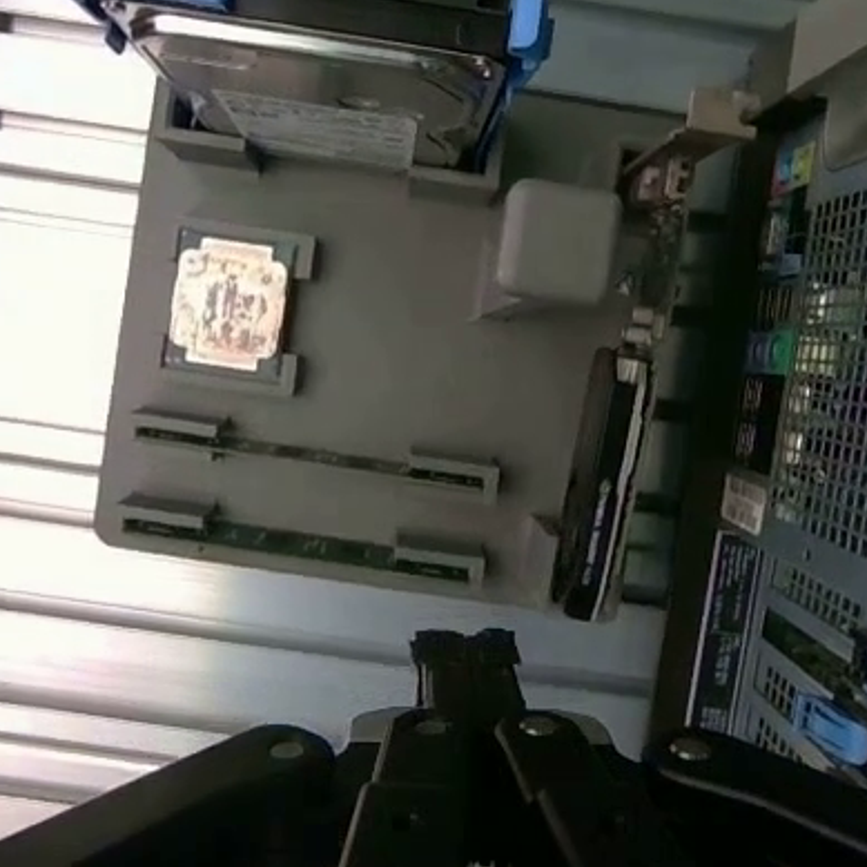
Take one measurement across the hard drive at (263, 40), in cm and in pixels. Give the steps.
Real span ~ 11.0 cm
Endpoints: (82, 5), (513, 89)
Span in the image = sqrt((513 - 82)**2 + (89 - 5)**2) = 439 px
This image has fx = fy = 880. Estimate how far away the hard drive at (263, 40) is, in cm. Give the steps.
Distance from the camera = focal length * real span / span in the image = 880 * 11.0 / 439 = 22.1 cm
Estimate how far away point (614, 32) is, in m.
0.362
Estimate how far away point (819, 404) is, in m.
0.284
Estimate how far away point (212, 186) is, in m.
0.354
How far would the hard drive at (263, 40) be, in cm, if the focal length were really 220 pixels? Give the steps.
Distance from the camera = focal length * real span / span in the image = 220 * 11.0 / 439 = 5.5 cm
